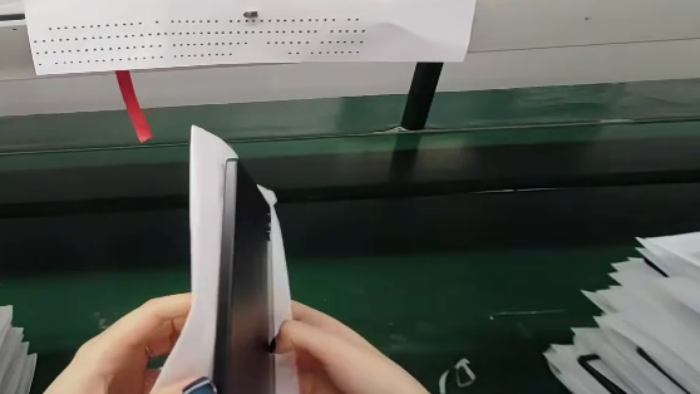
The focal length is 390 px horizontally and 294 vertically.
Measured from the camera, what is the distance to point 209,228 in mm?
199

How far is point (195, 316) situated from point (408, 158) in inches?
44.84

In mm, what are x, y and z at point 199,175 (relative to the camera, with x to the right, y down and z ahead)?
(-79, -13, 202)

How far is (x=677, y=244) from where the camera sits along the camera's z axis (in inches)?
15.93

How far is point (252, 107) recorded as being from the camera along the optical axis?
5.427 ft

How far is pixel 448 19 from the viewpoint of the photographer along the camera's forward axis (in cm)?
28.0

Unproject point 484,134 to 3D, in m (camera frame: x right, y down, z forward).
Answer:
(0.331, -0.238, 1.255)

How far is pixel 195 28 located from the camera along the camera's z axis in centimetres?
21.2

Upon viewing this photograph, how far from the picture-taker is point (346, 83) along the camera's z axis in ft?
4.279

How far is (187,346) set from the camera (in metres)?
0.178

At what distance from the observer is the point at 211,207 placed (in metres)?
0.203

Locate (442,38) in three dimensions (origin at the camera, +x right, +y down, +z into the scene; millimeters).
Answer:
(59, -142, 286)

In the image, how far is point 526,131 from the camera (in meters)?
1.258
